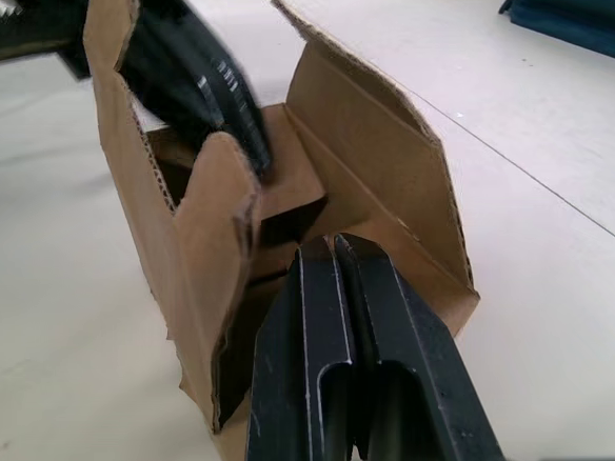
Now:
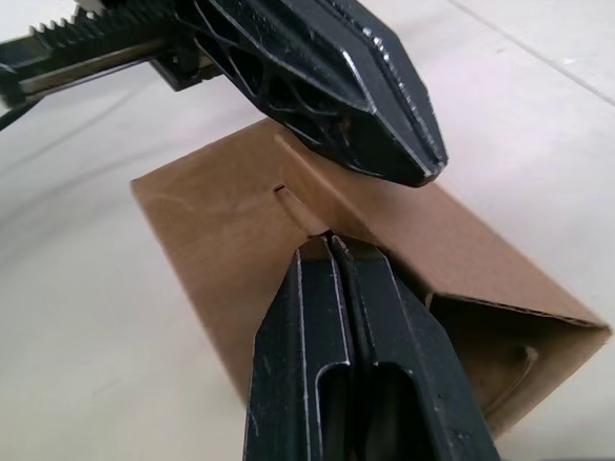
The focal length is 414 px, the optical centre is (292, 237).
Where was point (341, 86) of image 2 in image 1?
moved
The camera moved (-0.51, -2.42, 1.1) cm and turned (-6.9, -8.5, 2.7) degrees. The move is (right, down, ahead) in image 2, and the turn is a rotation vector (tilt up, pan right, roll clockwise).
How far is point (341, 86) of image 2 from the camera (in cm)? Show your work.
Same point in image 1: it moved, so can't triangulate
Estimated depth ≈ 8.3 cm
